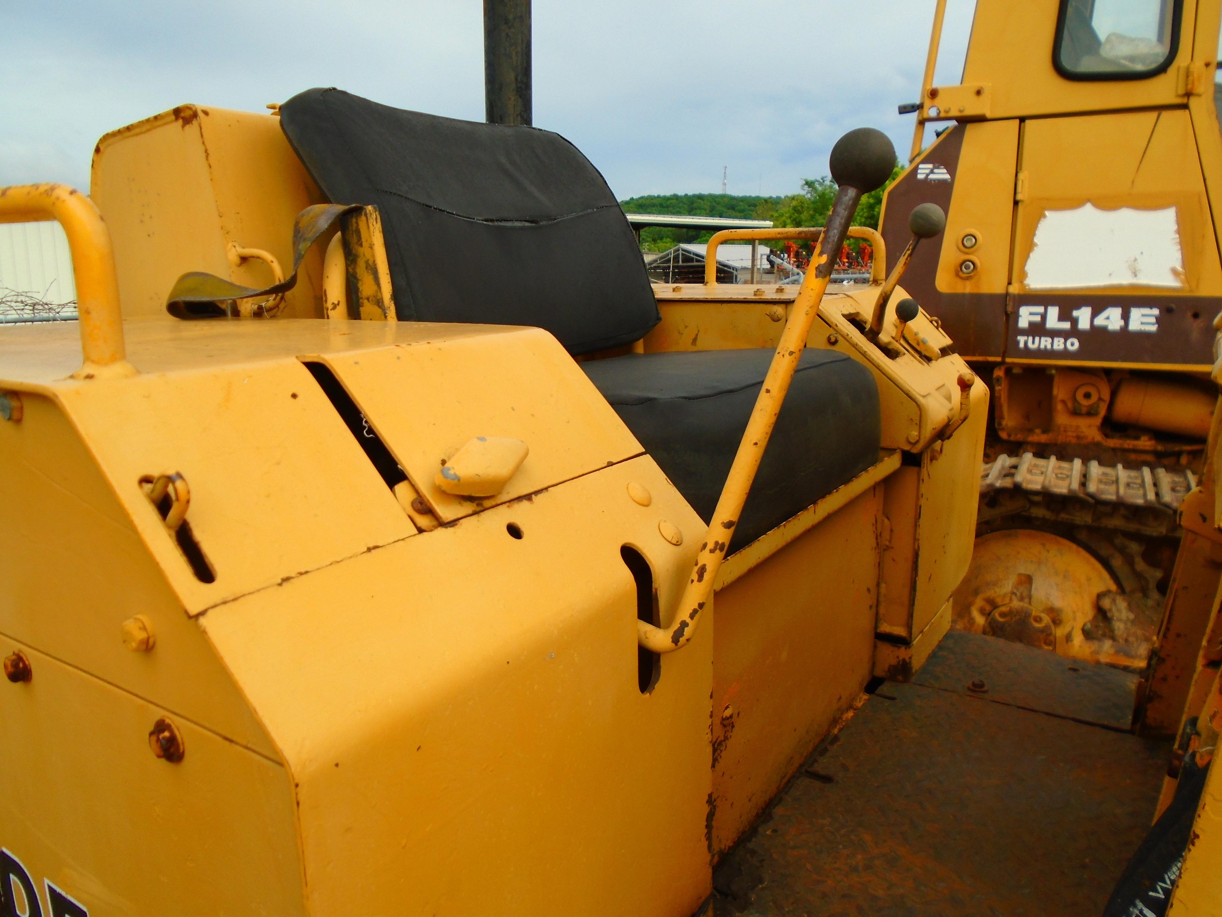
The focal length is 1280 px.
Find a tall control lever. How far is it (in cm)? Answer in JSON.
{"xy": [853, 182], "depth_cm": 112.5}
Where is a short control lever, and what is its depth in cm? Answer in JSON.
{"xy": [919, 230], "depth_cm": 157.0}
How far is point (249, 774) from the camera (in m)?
0.950
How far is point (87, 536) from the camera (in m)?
0.990
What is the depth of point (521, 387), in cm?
116.1
